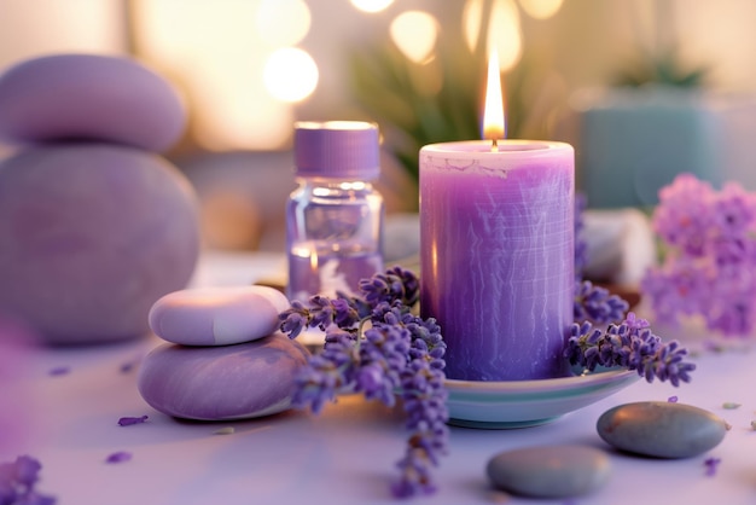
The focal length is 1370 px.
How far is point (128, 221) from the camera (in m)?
0.671
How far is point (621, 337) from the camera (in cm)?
50.2
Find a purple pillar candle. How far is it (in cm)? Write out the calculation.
Position in the image: (498, 256)
Edge pixels: (490, 143), (505, 379)
Apparent size = √((505 − 490)² + (379 − 143)²) = 236 px
True size ≈ 8.9 cm
Depth = focal length × true size ÷ apparent size = 1370 × 8.9 ÷ 236 = 51.7 cm
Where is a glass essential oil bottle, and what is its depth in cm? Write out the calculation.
Position in the image: (333, 209)
Edge pixels: (327, 295), (341, 121)
Apparent size = √((341 − 327)² + (295 − 121)²) = 175 px
True size ≈ 7.9 cm
Depth = focal length × true size ÷ apparent size = 1370 × 7.9 ÷ 175 = 61.8 cm
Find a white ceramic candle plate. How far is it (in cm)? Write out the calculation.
Position in the image: (529, 398)
Edge pixels: (449, 410), (638, 378)
Apparent size = √((638 − 449)² + (410 − 378)²) = 192 px
True size ≈ 6.8 cm
Depth = focal length × true size ÷ apparent size = 1370 × 6.8 ÷ 192 = 48.5 cm
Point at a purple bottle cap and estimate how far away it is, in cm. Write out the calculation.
Position in the image: (337, 150)
Edge pixels: (294, 146), (377, 152)
Apparent size = √((377 − 294)² + (152 − 146)²) = 83 px
True size ≈ 3.6 cm
Depth = focal length × true size ÷ apparent size = 1370 × 3.6 ÷ 83 = 59.4 cm
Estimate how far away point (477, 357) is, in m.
0.514
